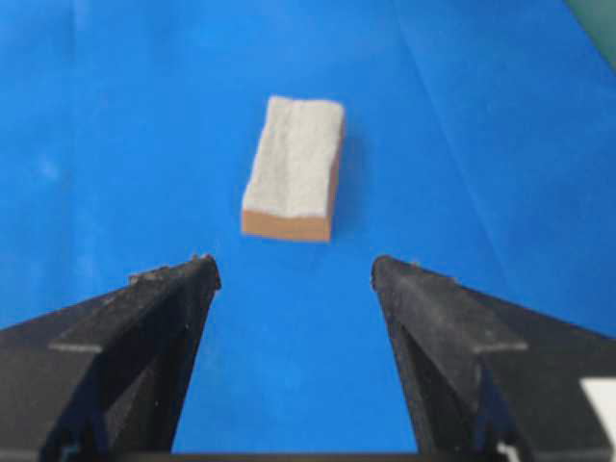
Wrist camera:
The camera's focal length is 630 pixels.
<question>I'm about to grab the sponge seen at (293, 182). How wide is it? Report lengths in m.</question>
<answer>0.058 meters</answer>
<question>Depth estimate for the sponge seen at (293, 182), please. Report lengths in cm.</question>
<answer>41.4 centimeters</answer>
